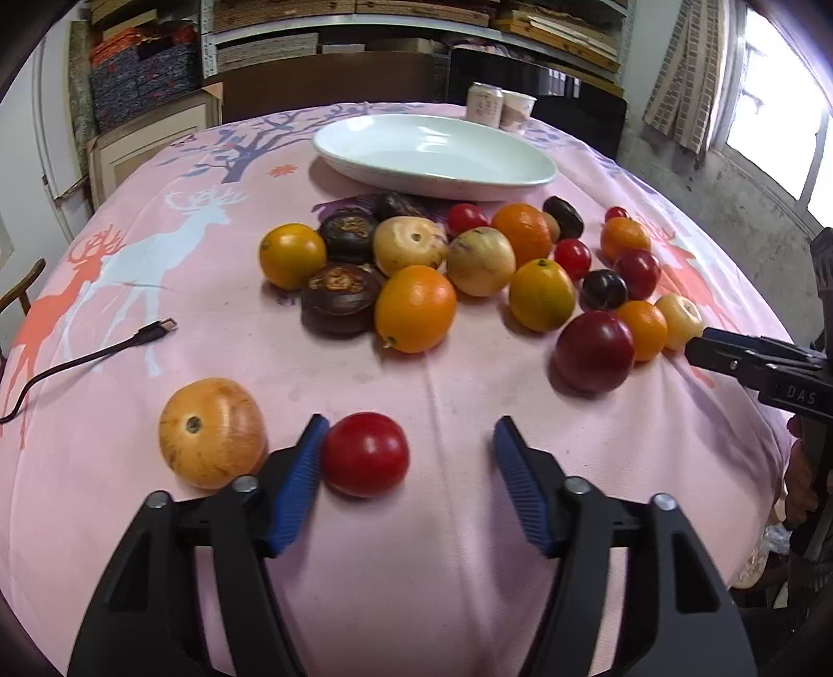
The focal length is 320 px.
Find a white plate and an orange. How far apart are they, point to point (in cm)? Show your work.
White plate: pixel (449, 158), depth ≈ 31.9 cm
Orange: pixel (417, 302), depth ≈ 13.3 cm
Gap across the image ≈ 19.6 cm
Depth gap = 31.9 − 13.3 = 18.6 cm
Total distance = √(gap across the image² + depth gap²) = √(19.6² + 18.6²) = 27.0 cm
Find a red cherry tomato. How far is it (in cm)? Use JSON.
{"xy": [365, 454], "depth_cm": 9.5}
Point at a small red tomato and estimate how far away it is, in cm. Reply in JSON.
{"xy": [464, 217], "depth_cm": 20.1}
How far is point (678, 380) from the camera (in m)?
0.149
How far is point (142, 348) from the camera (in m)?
0.134
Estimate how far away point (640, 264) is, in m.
0.180
